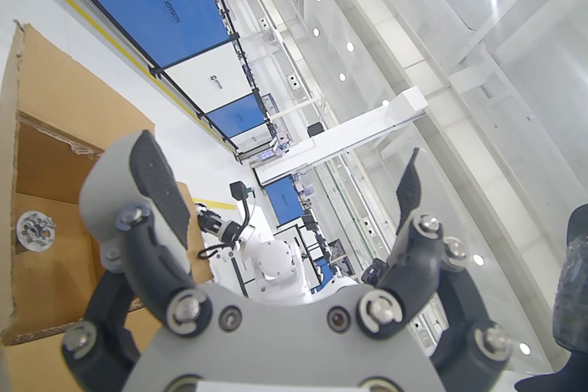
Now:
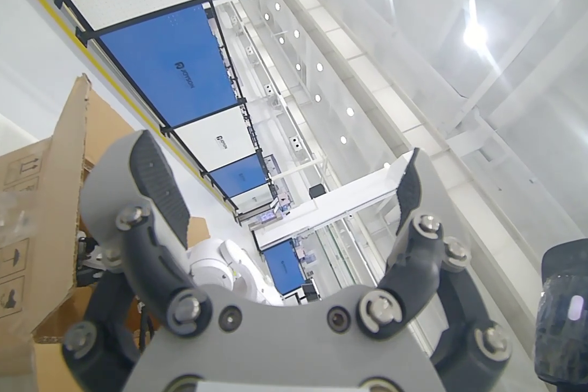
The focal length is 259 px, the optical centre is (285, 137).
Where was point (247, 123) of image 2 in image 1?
[242, 61]
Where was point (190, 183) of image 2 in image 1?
[188, 126]
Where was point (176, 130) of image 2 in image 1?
[167, 71]
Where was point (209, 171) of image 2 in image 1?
[206, 112]
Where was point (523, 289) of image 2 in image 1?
[508, 220]
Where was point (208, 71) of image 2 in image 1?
[195, 3]
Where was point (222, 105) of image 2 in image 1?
[213, 42]
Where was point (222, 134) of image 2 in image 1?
[216, 74]
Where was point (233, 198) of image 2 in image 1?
[233, 138]
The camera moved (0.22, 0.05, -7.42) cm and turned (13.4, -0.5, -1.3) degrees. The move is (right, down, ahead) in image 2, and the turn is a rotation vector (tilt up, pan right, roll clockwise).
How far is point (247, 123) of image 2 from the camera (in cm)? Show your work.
Same point in image 1: (242, 61)
Lens distortion: small
With the camera's turn undone = (242, 61) rotated by (-13.4, 0.5, 1.3) degrees = (247, 123)
Shift in x = 247 - 247 = 0 px, too small to triangulate
Depth by eye ≈ 384.9 cm
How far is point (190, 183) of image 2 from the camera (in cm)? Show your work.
Same point in image 1: (188, 126)
Lens distortion: small
With the camera's turn undone = (188, 126) rotated by (-13.4, 0.5, 1.3) degrees = (189, 185)
Shift in y = 185 - 183 = 2 px, too small to triangulate
Depth by eye ≈ 368.2 cm
